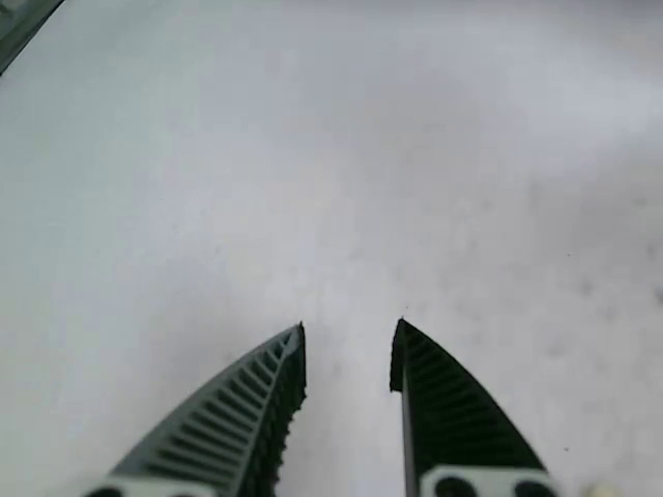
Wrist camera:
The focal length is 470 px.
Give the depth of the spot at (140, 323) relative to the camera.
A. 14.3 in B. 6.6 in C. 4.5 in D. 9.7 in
D. 9.7 in
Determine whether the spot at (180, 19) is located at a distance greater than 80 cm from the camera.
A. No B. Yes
A. No
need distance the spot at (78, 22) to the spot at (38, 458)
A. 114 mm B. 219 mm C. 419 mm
C. 419 mm
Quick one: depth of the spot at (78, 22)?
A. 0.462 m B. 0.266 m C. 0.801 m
A. 0.462 m
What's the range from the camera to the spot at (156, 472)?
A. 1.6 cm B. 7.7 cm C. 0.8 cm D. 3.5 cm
B. 7.7 cm
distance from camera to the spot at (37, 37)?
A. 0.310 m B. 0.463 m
B. 0.463 m
